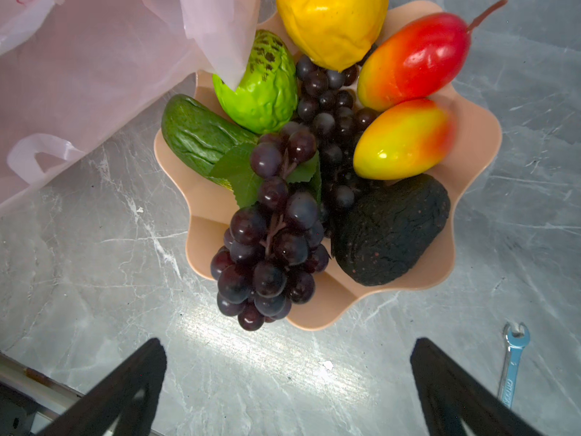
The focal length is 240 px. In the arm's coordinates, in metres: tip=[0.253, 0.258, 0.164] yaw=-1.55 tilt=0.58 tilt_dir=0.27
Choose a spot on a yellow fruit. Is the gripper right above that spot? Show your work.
Yellow fruit: at (334, 29)
Spot straight below the gripper: (308, 293)
Offset right in the picture ≈ 0.022 m
Offset up in the picture ≈ 0.160 m
Picture right, in the arm's axes = (cos(yaw), sin(yaw)) = (cos(-1.55), sin(-1.55)) = (0.021, -1.000)
Picture up, in the arm's axes = (-sin(yaw), cos(yaw)) = (1.000, 0.021)
Move = offset right × picture right + offset up × picture up = 0.022 × (0.021, -1.000) + 0.160 × (1.000, 0.021) = (0.160, -0.019) m
New position = tip + move = (0.253, 0.258) + (0.160, -0.019) = (0.413, 0.239) m
Length of the move = √(0.160² + (-0.019)²) = 0.161 m
Lined up (within 0.02 m)? 0.161 ≥ 0.02, so no
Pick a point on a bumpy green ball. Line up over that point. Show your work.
Bumpy green ball: at (261, 105)
Spot straight below the gripper: (308, 293)
Offset right in the picture ≈ -0.031 m
Offset up in the picture ≈ 0.132 m
Picture right, in the arm's axes = (cos(yaw), sin(yaw)) = (cos(-1.55), sin(-1.55)) = (0.021, -1.000)
Picture up, in the arm's axes = (-sin(yaw), cos(yaw)) = (1.000, 0.021)
Move = offset right × picture right + offset up × picture up = -0.031 × (0.021, -1.000) + 0.132 × (1.000, 0.021) = (0.131, 0.034) m
New position = tip + move = (0.253, 0.258) + (0.131, 0.034) = (0.384, 0.292) m
Length of the move = √(0.131² + 0.034²) = 0.135 m
Lined up before the move (within 0.02 m)? 0.135 ≥ 0.02, so no
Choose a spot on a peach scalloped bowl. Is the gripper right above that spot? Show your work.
Peach scalloped bowl: at (213, 208)
Spot straight below the gripper: (308, 293)
Offset right in the picture ≈ -0.085 m
Offset up in the picture ≈ 0.066 m
Picture right, in the arm's axes = (cos(yaw), sin(yaw)) = (cos(-1.55), sin(-1.55)) = (0.021, -1.000)
Picture up, in the arm's axes = (-sin(yaw), cos(yaw)) = (1.000, 0.021)
Move = offset right × picture right + offset up × picture up = -0.085 × (0.021, -1.000) + 0.066 × (1.000, 0.021) = (0.064, 0.086) m
New position = tip + move = (0.253, 0.258) + (0.064, 0.086) = (0.317, 0.344) m
Length of the move = √(0.064² + 0.086²) = 0.107 m
Lined up (within 0.02 m)? 0.107 ≥ 0.02, so no
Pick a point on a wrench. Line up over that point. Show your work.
Wrench: at (518, 339)
Spot straight below the gripper: (308, 293)
Offset right in the picture ≈ 0.177 m
Offset up in the picture ≈ -0.045 m
Picture right, in the arm's axes = (cos(yaw), sin(yaw)) = (cos(-1.55), sin(-1.55)) = (0.021, -1.000)
Picture up, in the arm's axes = (-sin(yaw), cos(yaw)) = (1.000, 0.021)
Move = offset right × picture right + offset up × picture up = 0.177 × (0.021, -1.000) + (-0.045) × (1.000, 0.021) = (-0.041, -0.178) m
New position = tip + move = (0.253, 0.258) + (-0.041, -0.178) = (0.212, 0.080) m
Length of the move = √((-0.041)² + (-0.178)²) = 0.183 m
Lined up before the move (within 0.02 m)? 0.183 ≥ 0.02, so no
